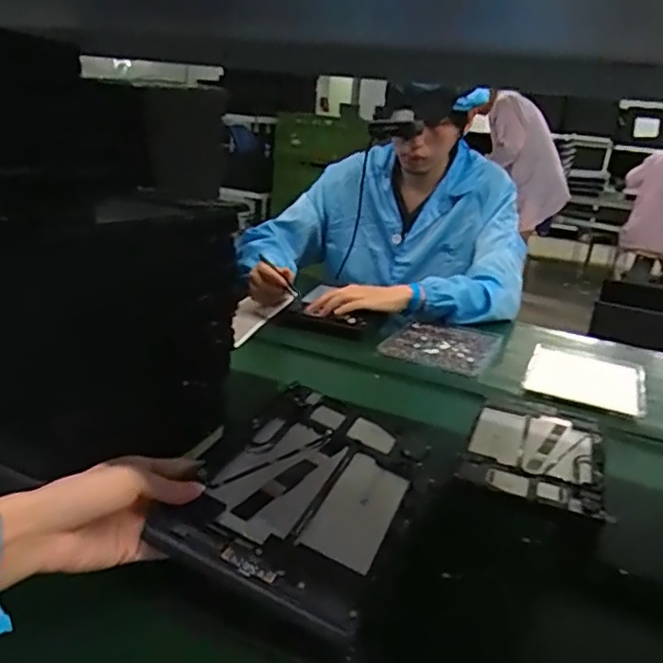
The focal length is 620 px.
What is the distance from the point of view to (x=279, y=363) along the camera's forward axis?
1.01m

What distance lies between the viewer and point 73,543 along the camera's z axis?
0.38m

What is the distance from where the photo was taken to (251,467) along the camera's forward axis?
1.617 feet

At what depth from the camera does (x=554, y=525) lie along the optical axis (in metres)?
0.59

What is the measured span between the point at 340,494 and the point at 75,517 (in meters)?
0.20

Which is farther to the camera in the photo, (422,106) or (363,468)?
(422,106)

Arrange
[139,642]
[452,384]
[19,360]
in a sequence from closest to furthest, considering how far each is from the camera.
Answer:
1. [139,642]
2. [19,360]
3. [452,384]

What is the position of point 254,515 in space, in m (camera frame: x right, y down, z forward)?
(-0.054, 0.131, 0.440)

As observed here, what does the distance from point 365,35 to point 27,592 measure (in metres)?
0.73

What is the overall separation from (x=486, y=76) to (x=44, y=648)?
0.87 metres

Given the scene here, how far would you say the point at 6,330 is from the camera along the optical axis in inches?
20.12

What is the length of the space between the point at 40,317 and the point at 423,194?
3.370ft

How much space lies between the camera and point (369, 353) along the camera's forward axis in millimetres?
1022

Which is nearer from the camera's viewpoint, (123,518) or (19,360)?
(123,518)

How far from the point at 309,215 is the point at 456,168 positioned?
0.35 metres

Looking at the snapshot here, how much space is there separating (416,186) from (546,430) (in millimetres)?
759

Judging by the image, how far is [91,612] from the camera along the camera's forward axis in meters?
0.40

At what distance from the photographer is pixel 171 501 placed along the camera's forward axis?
428 millimetres

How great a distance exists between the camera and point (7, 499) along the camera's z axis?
36.8 cm

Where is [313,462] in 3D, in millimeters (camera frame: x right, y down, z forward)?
(-15, 110, 517)

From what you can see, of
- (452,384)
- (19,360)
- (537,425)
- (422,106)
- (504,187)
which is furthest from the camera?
(504,187)

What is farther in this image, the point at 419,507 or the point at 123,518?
the point at 419,507

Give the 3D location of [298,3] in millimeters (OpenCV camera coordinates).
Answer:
(-34, -333, 631)
